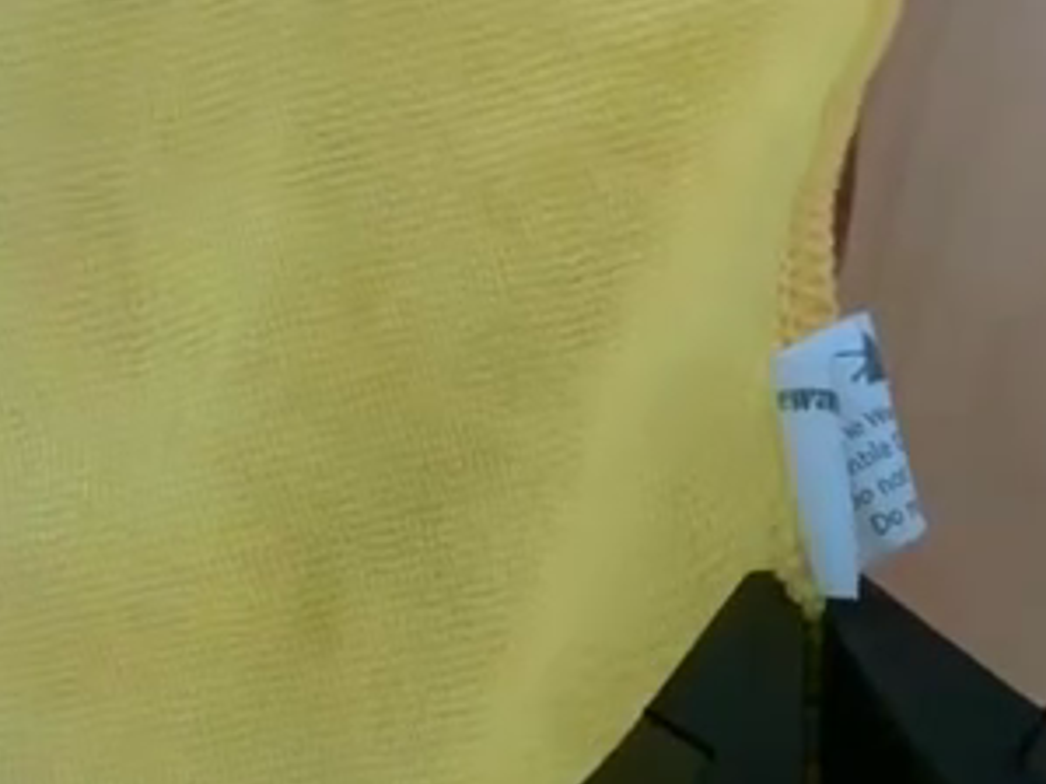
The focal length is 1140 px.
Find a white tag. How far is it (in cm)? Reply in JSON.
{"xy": [862, 516], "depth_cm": 10.7}
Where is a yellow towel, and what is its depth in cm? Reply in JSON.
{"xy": [208, 152], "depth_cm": 15.8}
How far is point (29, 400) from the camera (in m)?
0.160
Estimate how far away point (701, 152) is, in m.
0.151
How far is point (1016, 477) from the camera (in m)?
0.163
